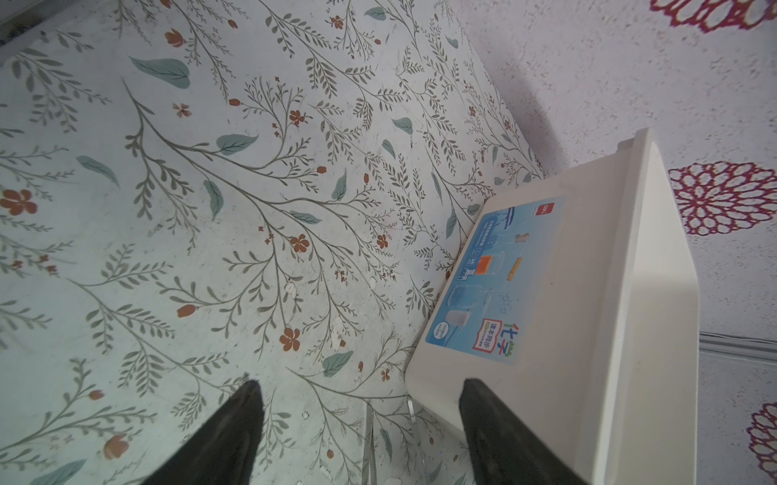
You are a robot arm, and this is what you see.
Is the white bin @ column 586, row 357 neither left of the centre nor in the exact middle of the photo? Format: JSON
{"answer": "yes"}
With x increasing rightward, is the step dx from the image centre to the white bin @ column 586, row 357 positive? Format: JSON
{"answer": "yes"}
